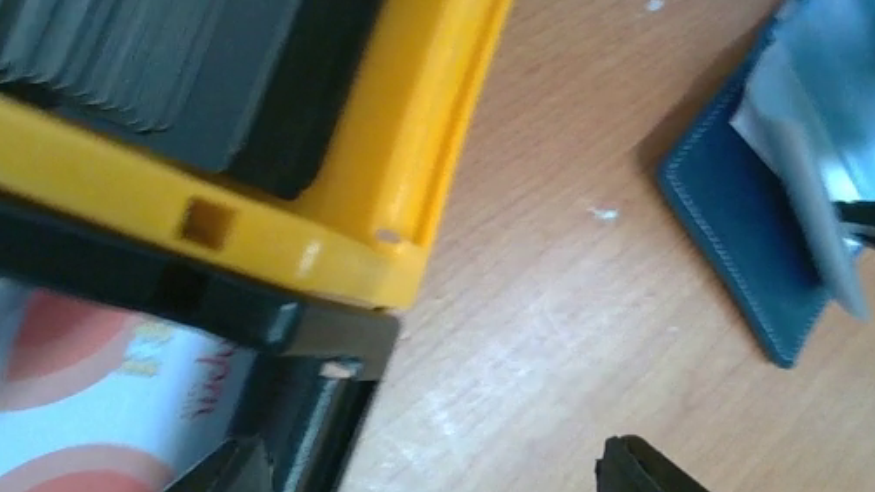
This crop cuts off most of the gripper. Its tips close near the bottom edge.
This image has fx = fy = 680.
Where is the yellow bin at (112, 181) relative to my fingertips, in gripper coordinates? You'd move 4.3cm to the left, 4.0cm up and 1.2cm forward.
